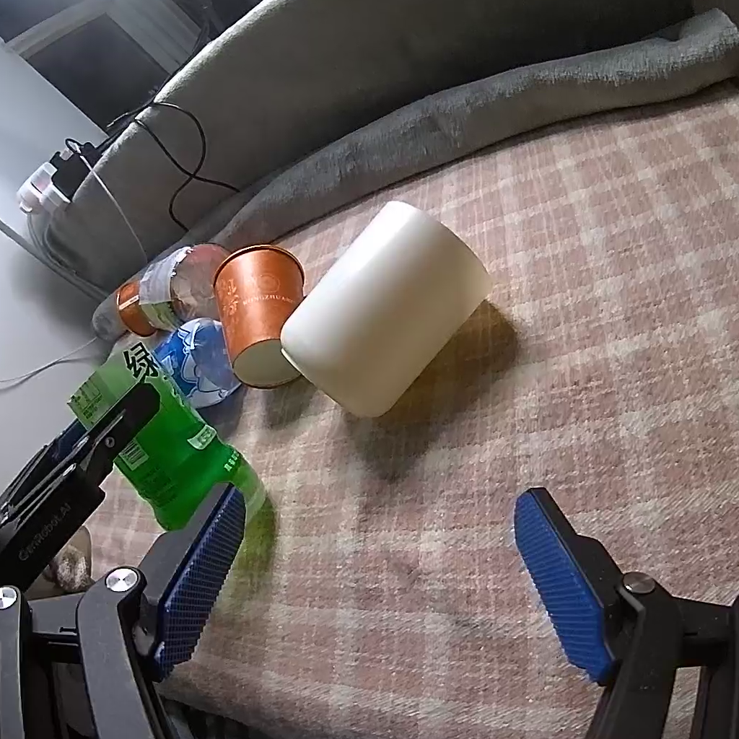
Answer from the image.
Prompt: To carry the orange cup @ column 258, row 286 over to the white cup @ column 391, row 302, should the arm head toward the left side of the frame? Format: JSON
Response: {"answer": "no"}

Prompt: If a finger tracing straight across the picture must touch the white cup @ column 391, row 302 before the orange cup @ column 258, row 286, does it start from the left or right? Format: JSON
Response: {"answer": "right"}

